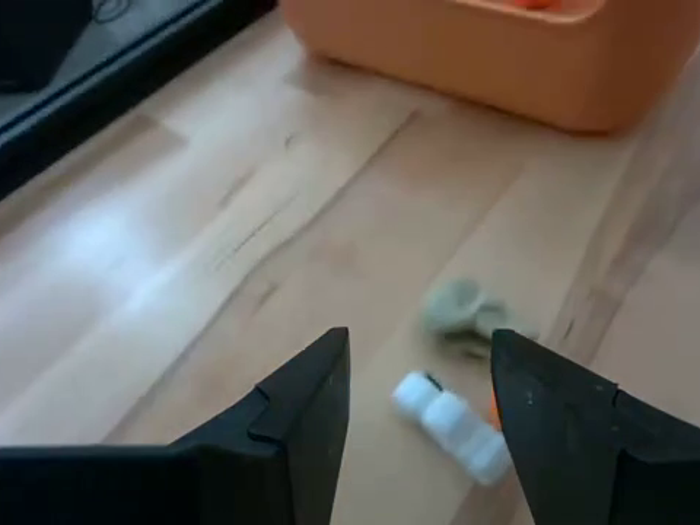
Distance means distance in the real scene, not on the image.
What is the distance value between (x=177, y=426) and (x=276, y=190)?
0.096m

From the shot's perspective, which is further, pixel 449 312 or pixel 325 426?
pixel 449 312

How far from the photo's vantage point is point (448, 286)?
0.449 feet

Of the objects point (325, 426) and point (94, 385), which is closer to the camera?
point (325, 426)

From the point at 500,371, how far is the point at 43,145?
22.6cm

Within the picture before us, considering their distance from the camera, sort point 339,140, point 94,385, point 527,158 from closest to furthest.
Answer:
point 94,385 → point 527,158 → point 339,140

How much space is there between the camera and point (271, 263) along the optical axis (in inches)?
6.85

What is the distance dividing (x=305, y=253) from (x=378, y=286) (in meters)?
0.031

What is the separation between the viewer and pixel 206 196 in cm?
19.9

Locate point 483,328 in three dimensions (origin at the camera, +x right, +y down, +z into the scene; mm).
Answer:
(37, 18, 129)

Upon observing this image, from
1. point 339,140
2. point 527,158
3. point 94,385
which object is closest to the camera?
point 94,385

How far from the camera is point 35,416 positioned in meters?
0.155

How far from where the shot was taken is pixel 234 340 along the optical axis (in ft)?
0.519

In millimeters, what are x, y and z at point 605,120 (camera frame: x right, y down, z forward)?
(96, -54, 172)

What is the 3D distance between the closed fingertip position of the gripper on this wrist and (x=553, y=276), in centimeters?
6.7

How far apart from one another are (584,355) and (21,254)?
0.703 feet

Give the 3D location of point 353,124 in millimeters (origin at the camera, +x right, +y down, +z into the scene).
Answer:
(2, -61, 209)

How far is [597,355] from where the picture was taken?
134mm

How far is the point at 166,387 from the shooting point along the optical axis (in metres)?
0.153

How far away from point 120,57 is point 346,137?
12.6 centimetres

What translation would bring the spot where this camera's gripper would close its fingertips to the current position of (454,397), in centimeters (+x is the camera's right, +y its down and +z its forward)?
(1.1, 1.6, 1.6)

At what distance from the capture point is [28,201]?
0.216m

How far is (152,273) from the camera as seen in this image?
181 mm

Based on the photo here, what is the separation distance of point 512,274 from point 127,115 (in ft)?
0.661

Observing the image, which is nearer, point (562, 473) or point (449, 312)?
point (562, 473)

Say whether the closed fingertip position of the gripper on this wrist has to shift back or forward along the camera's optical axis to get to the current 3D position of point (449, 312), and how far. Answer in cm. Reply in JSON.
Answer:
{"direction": "forward", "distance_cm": 2.2}

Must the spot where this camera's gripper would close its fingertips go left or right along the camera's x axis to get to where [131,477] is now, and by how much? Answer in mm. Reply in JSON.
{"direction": "left", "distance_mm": 33}
